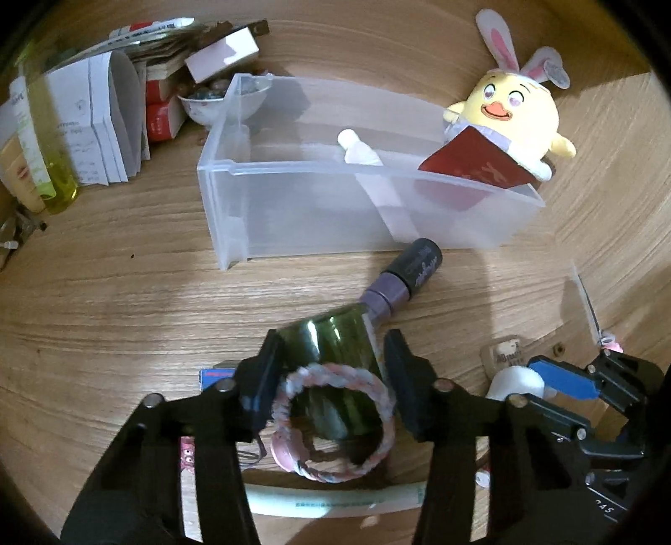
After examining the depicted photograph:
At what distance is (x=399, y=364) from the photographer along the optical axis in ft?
0.291

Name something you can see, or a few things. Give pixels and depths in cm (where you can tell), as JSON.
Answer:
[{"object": "yellow bottle", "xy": [50, 159]}, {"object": "dark green glossy cylinder", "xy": [331, 339], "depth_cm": 9.3}, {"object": "clear plastic bin", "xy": [293, 217]}, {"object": "pale green tube", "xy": [335, 500]}, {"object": "dark tube", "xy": [415, 268], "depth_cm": 15.4}, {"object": "yellow chick plush", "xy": [515, 117], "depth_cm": 22.6}]

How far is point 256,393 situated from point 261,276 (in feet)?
0.311

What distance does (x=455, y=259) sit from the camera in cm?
20.3

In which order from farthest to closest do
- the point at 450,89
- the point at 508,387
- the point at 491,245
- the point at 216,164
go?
the point at 450,89, the point at 491,245, the point at 508,387, the point at 216,164

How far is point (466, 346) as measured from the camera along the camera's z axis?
0.159 metres

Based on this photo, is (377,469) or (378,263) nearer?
(377,469)

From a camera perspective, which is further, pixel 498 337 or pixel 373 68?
pixel 373 68

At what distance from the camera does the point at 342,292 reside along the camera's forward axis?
0.163m

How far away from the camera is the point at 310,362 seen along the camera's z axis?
0.092 meters

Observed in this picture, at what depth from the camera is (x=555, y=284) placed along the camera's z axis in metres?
0.227

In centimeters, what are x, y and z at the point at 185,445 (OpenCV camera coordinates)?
(-7.3, 8.6, 8.9)

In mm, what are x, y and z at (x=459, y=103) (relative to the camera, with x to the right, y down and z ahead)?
(202, -273, 318)

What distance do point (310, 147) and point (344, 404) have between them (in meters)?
0.243

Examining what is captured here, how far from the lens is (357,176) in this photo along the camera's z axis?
0.379ft

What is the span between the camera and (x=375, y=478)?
0.336 ft

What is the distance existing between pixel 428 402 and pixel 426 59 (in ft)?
1.352

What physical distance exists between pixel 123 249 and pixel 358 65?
0.346 meters
